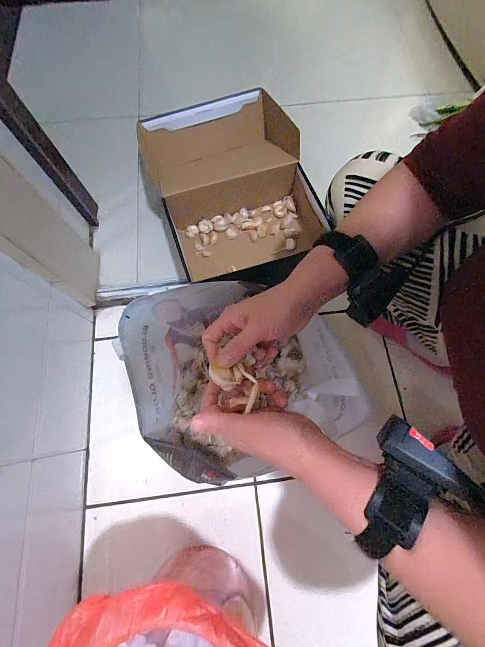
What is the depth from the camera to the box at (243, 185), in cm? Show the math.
Edges: (202, 103), (252, 269)
Physical size parallel to the image plane: about 38.7 cm
Size in pixels = sqrt((252 - 202)^2 + (269 - 103)^2) = 173 px
Focal length: about 310 px
Depth = focal length * physical size / size in pixels = 310 * 38.7 / 173 = 69.3 cm
